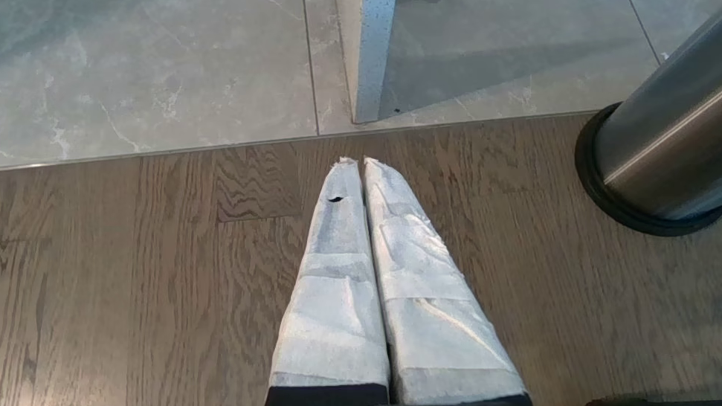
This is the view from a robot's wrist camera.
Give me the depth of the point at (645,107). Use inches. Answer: 25.9 in
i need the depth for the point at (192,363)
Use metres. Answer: 0.652 m
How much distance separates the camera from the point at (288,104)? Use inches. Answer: 32.6 in
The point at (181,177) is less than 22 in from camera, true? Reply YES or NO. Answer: NO
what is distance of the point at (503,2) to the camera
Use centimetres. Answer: 94.3 cm
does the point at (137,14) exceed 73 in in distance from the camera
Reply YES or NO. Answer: NO
